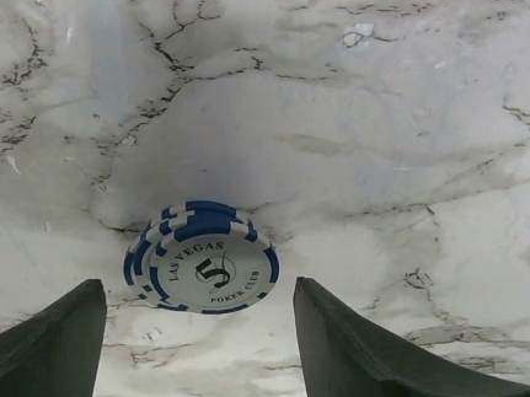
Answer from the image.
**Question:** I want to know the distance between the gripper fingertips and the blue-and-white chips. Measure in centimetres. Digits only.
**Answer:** 1.1

